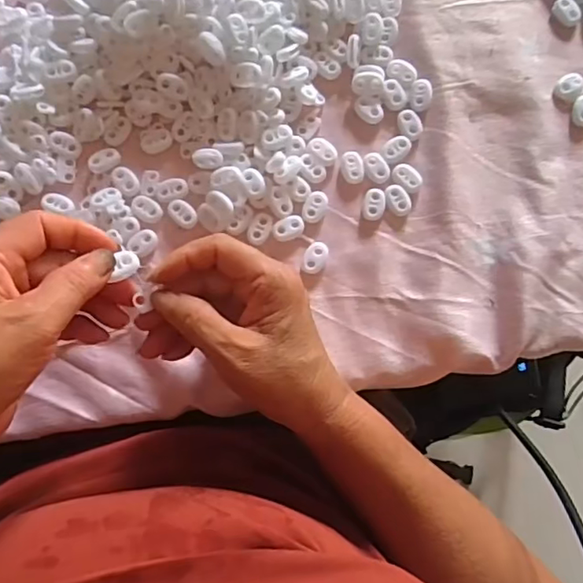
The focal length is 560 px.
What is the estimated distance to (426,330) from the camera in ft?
1.197

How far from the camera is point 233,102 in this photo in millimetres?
392

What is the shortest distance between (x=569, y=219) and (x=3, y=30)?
41.4cm

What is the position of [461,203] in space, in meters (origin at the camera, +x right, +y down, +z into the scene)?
(0.117, -0.060, 0.382)

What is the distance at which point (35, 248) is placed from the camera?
0.979ft

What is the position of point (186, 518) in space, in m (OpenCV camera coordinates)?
(-0.052, 0.115, 0.278)

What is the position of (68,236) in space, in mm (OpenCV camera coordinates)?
(-121, -30, 309)

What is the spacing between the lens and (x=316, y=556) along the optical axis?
0.906 feet

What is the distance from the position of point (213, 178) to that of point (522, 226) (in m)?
0.211

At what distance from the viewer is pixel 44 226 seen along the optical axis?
302mm

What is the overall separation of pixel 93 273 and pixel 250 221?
11.9 cm

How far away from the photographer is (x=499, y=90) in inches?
15.58

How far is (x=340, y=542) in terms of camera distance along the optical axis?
29.8 centimetres

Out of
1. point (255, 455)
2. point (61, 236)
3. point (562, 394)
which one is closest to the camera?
point (61, 236)

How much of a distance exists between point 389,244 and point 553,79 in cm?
16.9

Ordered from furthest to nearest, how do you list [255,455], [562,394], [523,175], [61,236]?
[562,394] > [523,175] > [255,455] > [61,236]

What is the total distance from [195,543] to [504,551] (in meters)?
0.187

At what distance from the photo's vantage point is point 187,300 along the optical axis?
314 mm

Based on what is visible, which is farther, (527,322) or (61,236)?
(527,322)

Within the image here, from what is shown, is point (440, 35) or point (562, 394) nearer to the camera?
point (440, 35)

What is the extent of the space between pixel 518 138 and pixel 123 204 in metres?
0.278

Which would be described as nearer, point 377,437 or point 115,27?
point 377,437

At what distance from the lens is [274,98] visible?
1.266ft
